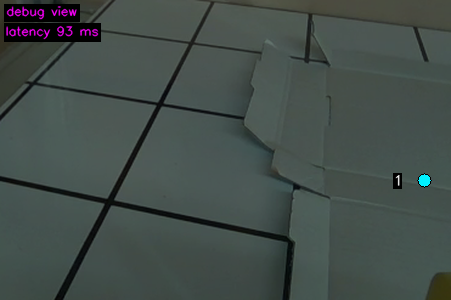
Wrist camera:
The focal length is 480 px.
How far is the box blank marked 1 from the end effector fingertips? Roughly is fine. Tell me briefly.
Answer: About 24 centimeters straight-line.
